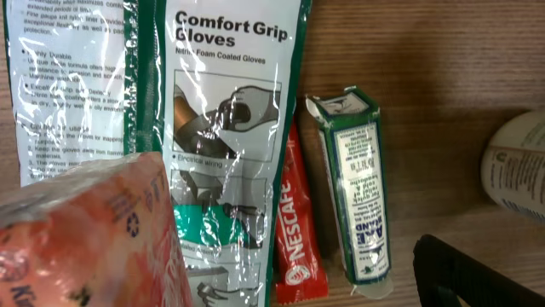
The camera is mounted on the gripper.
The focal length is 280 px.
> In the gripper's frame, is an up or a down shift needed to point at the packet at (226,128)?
up
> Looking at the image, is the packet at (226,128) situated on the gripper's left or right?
left
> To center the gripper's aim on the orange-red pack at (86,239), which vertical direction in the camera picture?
up
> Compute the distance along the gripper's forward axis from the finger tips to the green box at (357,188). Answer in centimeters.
approximately 4.5 centimeters
